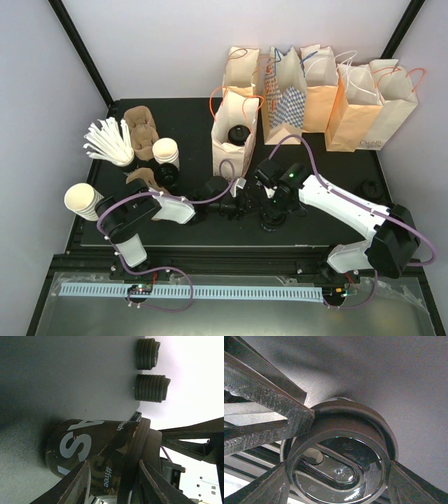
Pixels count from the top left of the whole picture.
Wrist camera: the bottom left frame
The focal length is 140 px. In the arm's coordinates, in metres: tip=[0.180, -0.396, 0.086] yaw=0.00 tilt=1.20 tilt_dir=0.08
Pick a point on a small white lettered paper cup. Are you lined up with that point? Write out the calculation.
Small white lettered paper cup: pixel (75, 444)
Where the gripper would land, going straight down: (97, 464)
Error right in the image ~ 0.011 m, after correcting for the viewing angle (in raw pixels, the point is left of the landing spot)
Error up in the image ~ 0.005 m
Image right, in the arm's axes = (cos(yaw), sin(yaw)) = (cos(0.00), sin(0.00)) = (1.000, 0.000)
Image up, in the arm's axes = (-sin(yaw), cos(yaw)) = (0.000, 1.000)
Move = error right * image right + error up * image up = 0.011 * (1.000, 0.000) + 0.005 * (0.000, 1.000) = (0.011, 0.005) m
Goal = tip + move = (0.180, -0.396) + (0.011, 0.005) = (0.191, -0.391) m
Length of the move = sqrt(0.011**2 + 0.005**2) = 0.012 m
Lined up (within 0.02 m)? 0.012 < 0.02, so yes
